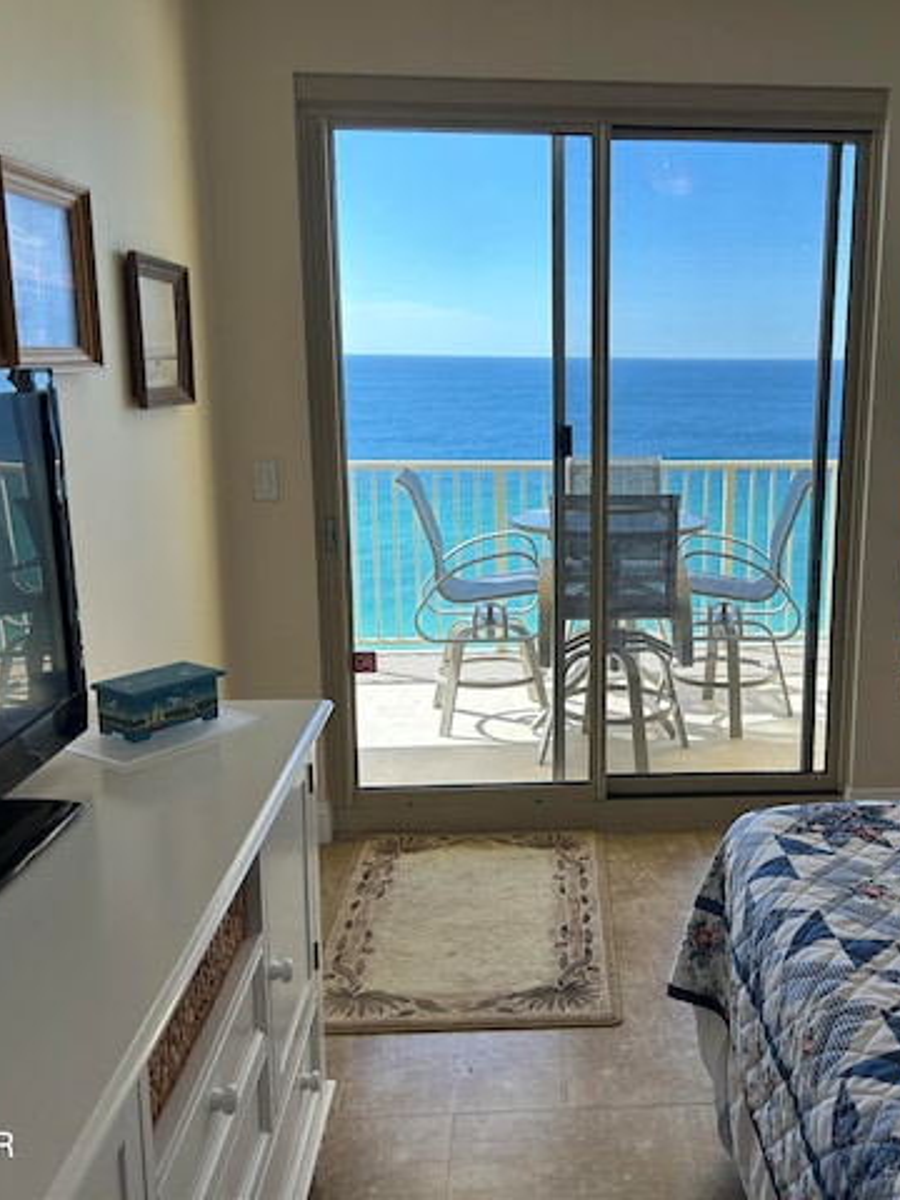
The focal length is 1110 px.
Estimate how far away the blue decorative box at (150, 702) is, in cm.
175.4
